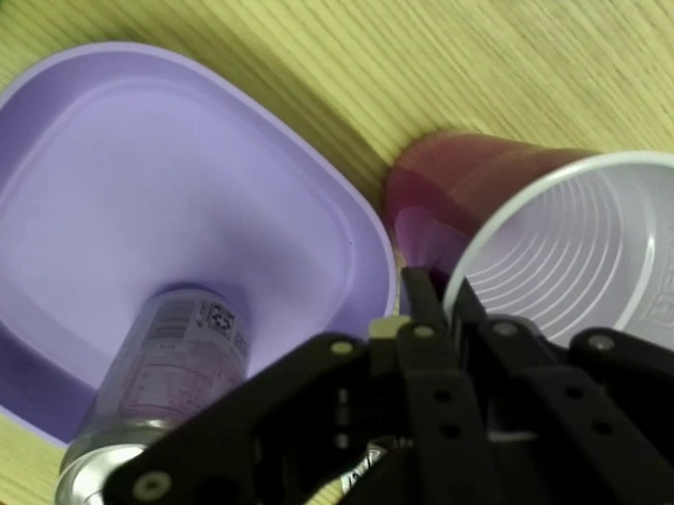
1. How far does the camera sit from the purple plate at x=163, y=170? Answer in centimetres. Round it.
25 centimetres.
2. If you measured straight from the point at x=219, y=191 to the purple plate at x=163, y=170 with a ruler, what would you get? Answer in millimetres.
26 millimetres.
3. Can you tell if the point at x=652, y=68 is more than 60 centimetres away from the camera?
No.
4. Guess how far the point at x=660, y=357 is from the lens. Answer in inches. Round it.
5 inches.
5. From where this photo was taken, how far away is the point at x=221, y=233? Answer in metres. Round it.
0.27 metres.
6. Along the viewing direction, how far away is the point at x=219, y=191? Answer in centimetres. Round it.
26 centimetres.
